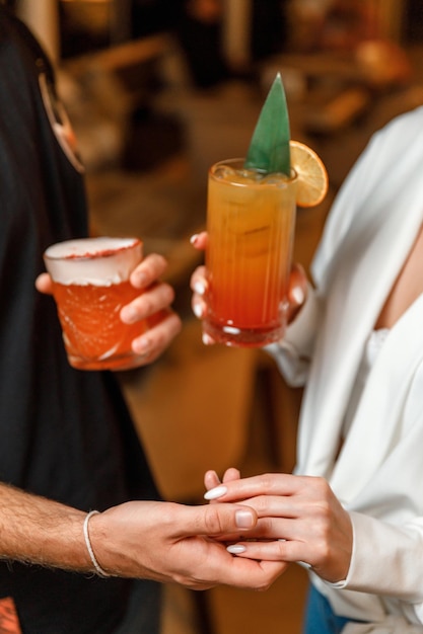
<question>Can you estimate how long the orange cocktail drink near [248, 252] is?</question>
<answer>0.154 metres</answer>
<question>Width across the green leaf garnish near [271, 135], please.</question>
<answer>0.029 metres</answer>
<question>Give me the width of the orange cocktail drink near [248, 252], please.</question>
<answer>0.070 metres</answer>
